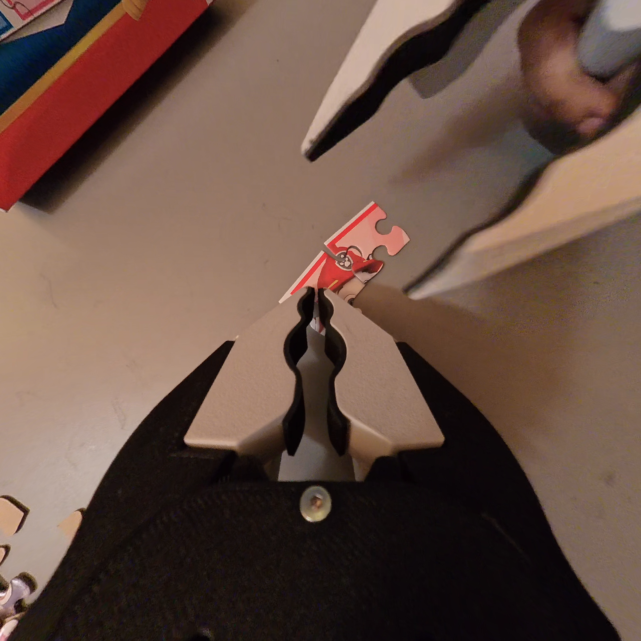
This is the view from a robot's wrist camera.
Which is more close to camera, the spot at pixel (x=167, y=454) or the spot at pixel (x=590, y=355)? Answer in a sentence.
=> Of the spot at pixel (x=167, y=454) and the spot at pixel (x=590, y=355), the one in front from the camera's view is the spot at pixel (x=167, y=454).
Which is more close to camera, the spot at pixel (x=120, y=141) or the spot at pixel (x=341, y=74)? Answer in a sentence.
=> Of the spot at pixel (x=120, y=141) and the spot at pixel (x=341, y=74), the one in front from the camera's view is the spot at pixel (x=341, y=74).
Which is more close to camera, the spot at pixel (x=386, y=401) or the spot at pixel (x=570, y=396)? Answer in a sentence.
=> Of the spot at pixel (x=386, y=401) and the spot at pixel (x=570, y=396), the one in front from the camera's view is the spot at pixel (x=386, y=401).
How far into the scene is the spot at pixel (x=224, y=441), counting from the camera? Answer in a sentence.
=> Seen from the camera, the spot at pixel (x=224, y=441) lies at a depth of 2.5 inches.
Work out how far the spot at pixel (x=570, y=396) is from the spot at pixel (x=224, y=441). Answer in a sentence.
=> The spot at pixel (x=224, y=441) lies at a distance from the spot at pixel (x=570, y=396) of about 7.2 inches.
